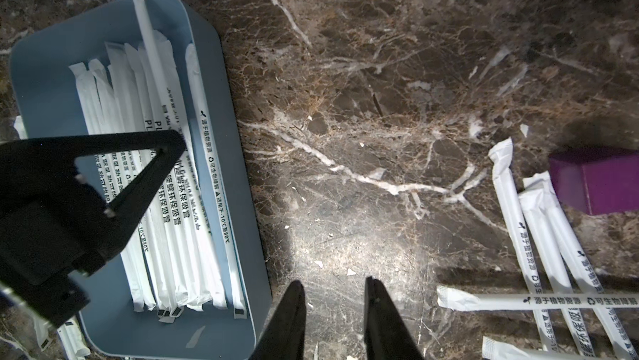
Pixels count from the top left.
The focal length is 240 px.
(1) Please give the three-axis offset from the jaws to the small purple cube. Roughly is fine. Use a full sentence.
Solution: To land the fingertips on the small purple cube, translate the gripper 0.15 m right, 0.02 m up and 0.05 m forward.
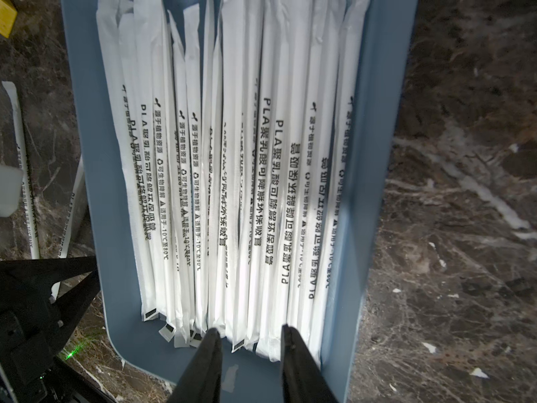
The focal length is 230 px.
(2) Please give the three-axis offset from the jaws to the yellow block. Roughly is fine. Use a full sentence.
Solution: To land the fingertips on the yellow block, translate the gripper 0.22 m left, 0.14 m up and 0.19 m forward.
